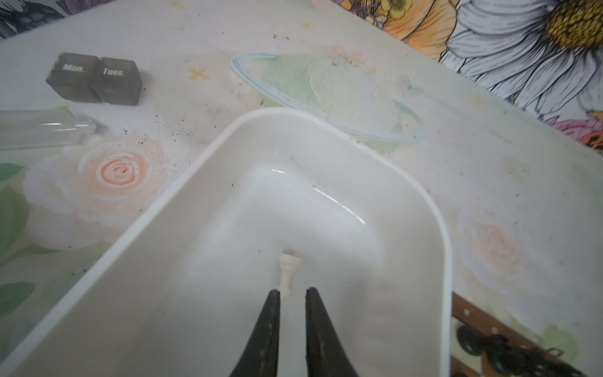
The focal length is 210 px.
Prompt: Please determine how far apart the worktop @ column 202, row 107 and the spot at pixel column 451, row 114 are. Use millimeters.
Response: roughly 369 millimeters

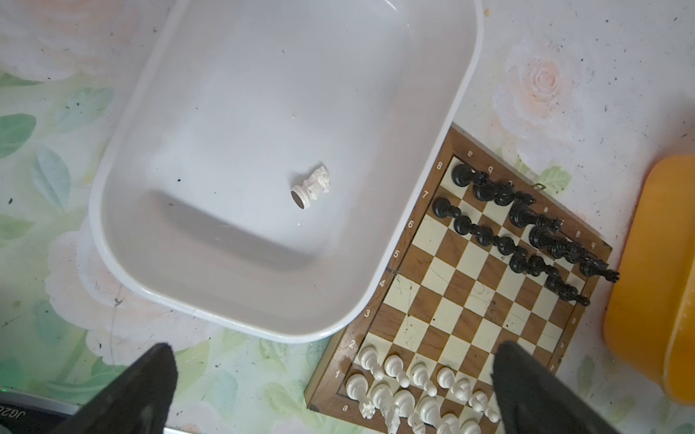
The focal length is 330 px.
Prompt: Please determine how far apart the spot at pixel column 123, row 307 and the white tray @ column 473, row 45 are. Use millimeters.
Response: roughly 286 millimeters

